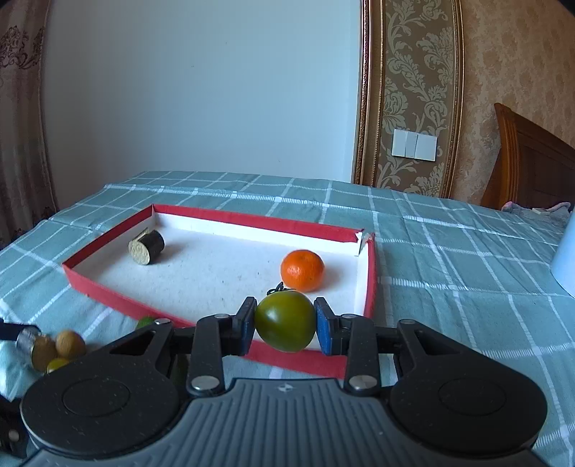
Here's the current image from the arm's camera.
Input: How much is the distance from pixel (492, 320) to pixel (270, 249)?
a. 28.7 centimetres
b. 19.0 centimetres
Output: a
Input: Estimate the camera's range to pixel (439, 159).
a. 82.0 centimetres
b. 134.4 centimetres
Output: a
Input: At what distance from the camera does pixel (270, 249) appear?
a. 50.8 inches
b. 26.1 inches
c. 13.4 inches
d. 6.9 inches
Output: c
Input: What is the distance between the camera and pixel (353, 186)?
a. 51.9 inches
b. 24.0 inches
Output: b
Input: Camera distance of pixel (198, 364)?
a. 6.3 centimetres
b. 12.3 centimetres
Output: a
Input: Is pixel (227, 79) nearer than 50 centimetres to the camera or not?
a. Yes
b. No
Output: b
